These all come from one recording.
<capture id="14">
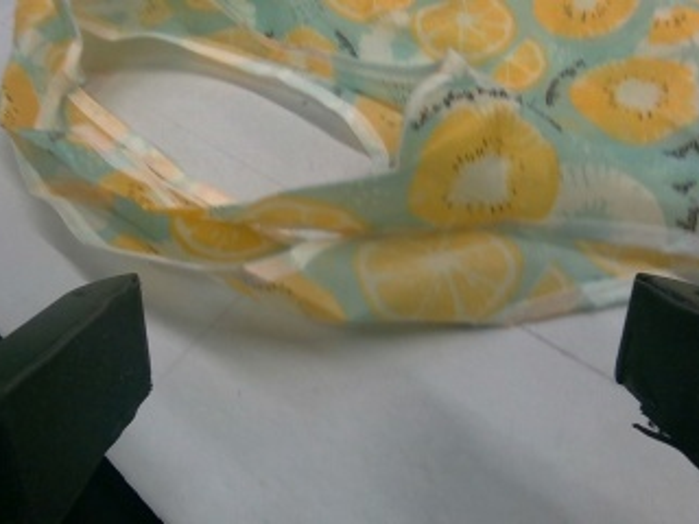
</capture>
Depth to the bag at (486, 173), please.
roughly 14.0 centimetres
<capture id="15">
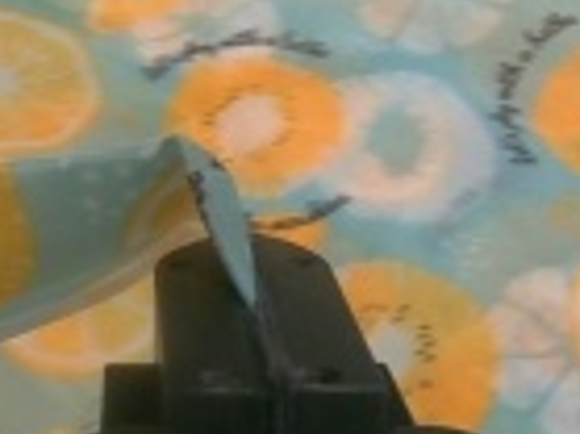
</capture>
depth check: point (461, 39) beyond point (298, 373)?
yes
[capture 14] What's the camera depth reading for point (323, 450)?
roughly 13.5 centimetres
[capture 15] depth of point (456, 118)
roughly 23.5 centimetres
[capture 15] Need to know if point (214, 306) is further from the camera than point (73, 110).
no
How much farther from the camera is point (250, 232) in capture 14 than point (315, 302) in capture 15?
5.4 centimetres
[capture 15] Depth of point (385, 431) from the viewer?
roughly 8.0 centimetres
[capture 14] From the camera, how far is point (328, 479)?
roughly 13.1 centimetres
